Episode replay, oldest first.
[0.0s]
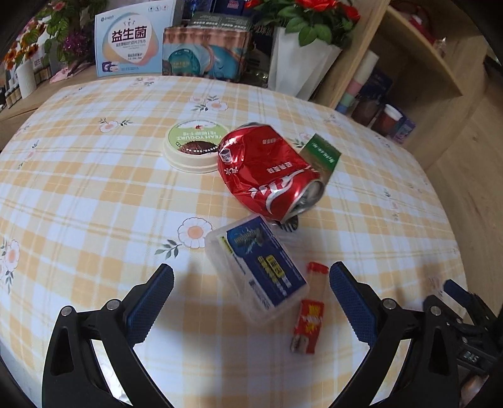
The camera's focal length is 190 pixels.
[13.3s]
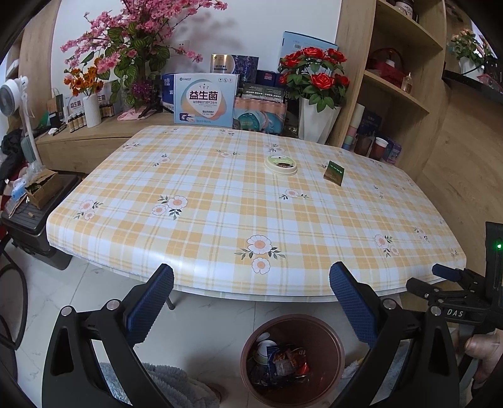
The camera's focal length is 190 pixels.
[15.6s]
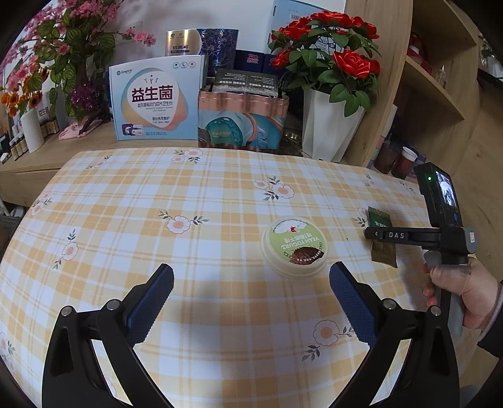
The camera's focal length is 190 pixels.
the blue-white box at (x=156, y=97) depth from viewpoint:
395 millimeters
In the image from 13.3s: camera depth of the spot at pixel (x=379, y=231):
365 millimeters
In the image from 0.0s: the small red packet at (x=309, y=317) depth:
136 millimeters
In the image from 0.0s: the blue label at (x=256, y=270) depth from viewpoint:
132 millimeters
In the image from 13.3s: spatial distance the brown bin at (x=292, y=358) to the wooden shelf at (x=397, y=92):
1060 millimeters
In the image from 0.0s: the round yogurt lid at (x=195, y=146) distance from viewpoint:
197 millimeters
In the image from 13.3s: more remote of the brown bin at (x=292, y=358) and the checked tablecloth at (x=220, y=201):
the brown bin
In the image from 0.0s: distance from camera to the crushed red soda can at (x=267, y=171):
169 millimeters
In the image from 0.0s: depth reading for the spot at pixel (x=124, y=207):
157 millimeters
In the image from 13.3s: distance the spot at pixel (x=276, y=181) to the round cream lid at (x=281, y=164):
54 millimeters
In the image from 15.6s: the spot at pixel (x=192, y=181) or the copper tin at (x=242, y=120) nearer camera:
the spot at pixel (x=192, y=181)
